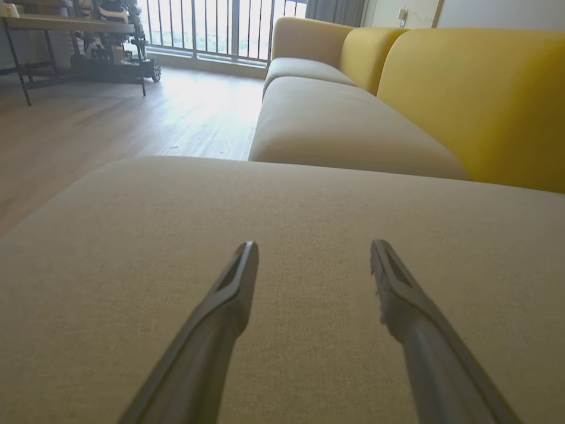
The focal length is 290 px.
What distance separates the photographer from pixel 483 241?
328 mm

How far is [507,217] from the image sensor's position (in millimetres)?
385

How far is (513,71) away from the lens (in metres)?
0.636

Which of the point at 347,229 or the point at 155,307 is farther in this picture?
the point at 347,229

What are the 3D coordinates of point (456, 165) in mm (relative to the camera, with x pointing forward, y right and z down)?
(733, 466, -126)

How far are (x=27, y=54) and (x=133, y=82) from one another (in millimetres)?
727

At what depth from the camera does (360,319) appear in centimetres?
23.6

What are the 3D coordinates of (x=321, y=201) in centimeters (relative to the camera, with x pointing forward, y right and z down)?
(38.1, 5.1, -1.3)

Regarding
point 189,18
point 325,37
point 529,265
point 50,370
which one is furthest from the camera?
point 189,18

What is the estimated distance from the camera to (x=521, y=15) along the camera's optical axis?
0.951 m

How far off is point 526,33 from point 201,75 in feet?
10.506

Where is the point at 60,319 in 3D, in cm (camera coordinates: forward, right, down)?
(22.7, -16.4, 8.0)

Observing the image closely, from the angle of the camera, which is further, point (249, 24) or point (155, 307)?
point (249, 24)

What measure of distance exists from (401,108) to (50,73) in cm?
275.1

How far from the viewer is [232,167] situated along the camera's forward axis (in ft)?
1.532

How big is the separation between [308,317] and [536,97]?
0.745 meters

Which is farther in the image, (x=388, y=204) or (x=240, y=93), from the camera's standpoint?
(x=240, y=93)

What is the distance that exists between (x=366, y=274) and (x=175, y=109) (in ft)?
7.055

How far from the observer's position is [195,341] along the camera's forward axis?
0.067m

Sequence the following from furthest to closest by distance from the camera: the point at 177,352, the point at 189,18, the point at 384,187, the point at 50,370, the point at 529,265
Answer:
the point at 189,18 → the point at 384,187 → the point at 529,265 → the point at 50,370 → the point at 177,352

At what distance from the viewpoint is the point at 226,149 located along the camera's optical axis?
5.199ft

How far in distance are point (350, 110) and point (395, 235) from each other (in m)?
0.746

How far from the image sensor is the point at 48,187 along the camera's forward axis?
115.0 cm
